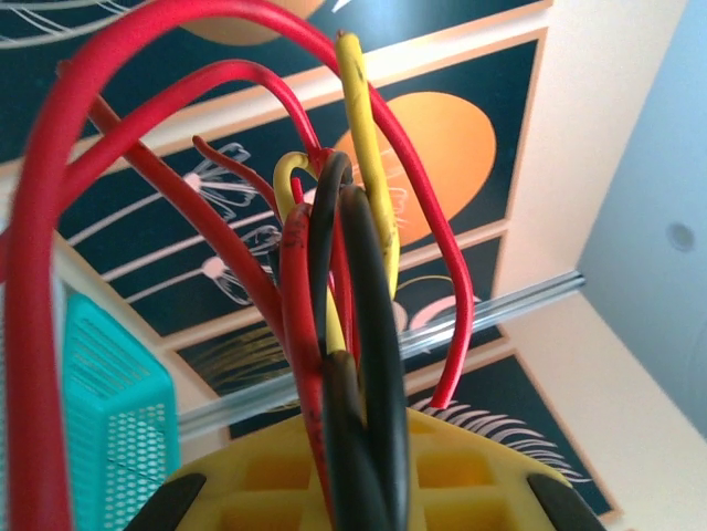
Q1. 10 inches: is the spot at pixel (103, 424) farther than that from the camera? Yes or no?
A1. Yes

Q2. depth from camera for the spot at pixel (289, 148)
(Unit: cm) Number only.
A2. 52.2

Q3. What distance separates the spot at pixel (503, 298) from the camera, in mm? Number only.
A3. 949

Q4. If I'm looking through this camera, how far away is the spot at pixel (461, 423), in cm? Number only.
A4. 84.0

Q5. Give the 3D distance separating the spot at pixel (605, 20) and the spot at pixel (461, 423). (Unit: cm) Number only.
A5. 68.4

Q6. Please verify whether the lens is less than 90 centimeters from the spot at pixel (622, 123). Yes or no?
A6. Yes

